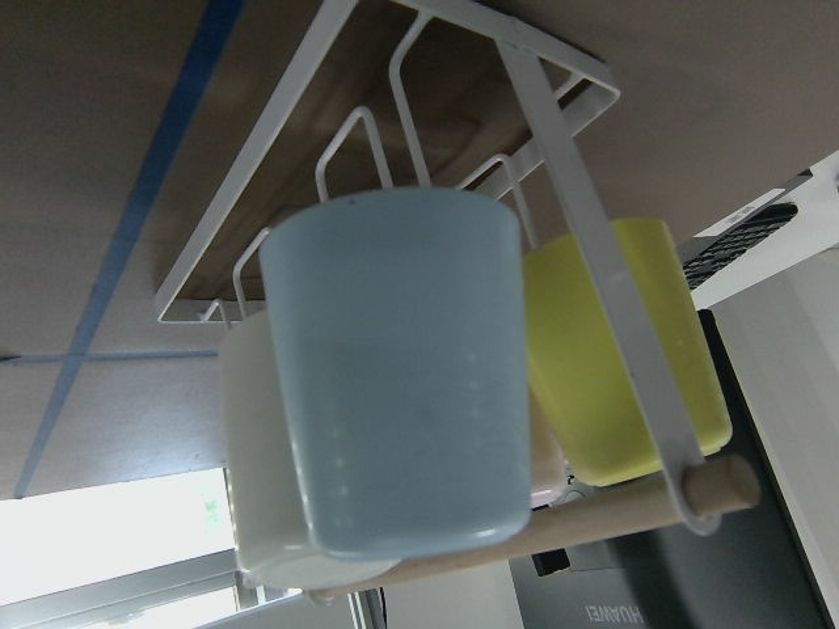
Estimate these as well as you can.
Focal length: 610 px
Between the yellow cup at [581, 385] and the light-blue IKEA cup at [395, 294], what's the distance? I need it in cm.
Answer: about 9.7 centimetres
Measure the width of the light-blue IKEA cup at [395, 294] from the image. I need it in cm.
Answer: about 6.5 centimetres
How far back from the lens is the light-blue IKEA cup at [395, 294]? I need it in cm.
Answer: about 14.5 centimetres
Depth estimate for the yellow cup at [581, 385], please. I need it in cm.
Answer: about 21.3 centimetres
